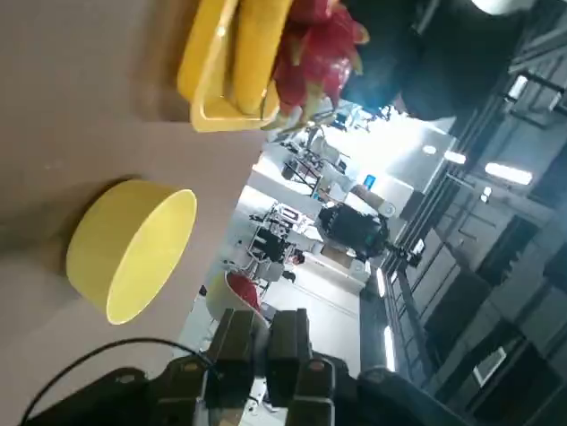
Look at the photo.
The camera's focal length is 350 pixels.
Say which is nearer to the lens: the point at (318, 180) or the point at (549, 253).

The point at (549, 253), it seems.

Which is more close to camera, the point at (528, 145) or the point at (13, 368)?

Pretty sure it's the point at (13, 368).

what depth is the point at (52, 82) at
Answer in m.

Somewhere near 0.17 m.

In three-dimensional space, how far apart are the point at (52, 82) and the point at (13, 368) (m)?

About 0.21 m apart.

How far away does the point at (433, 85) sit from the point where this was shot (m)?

0.79 m.

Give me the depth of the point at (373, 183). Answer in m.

Around 6.74 m.

